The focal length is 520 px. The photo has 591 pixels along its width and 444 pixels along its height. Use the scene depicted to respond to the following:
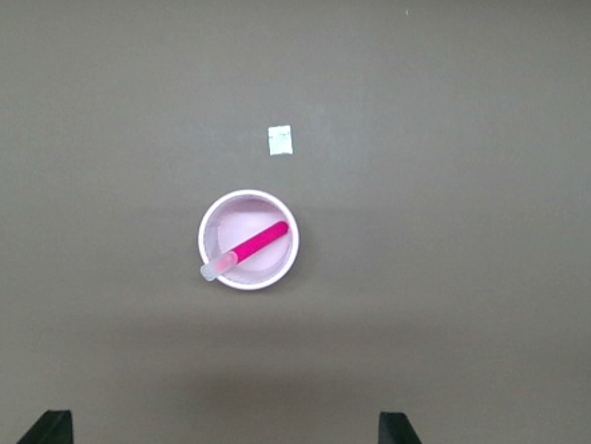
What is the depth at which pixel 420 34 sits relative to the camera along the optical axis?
0.56m

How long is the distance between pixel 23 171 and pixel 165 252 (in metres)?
0.18

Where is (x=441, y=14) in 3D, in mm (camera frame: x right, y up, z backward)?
(154, 221, -561)

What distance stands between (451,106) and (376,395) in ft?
1.05

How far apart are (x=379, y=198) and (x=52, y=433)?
0.47 m

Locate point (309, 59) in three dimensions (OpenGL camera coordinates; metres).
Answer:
(0.014, 0.174, -0.558)

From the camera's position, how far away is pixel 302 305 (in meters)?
0.56

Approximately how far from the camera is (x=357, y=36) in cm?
55.9

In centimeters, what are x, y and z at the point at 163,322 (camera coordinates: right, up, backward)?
(-14.5, -11.1, -56.0)

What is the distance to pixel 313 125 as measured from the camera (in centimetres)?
56.0

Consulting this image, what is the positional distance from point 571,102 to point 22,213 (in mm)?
606

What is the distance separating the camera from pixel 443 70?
22.15 inches

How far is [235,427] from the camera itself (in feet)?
1.85

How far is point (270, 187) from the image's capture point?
1.838ft

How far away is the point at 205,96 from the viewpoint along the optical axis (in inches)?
21.86

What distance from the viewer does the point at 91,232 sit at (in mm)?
555

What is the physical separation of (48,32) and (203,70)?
17.6 centimetres

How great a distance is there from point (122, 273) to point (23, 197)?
0.14 meters
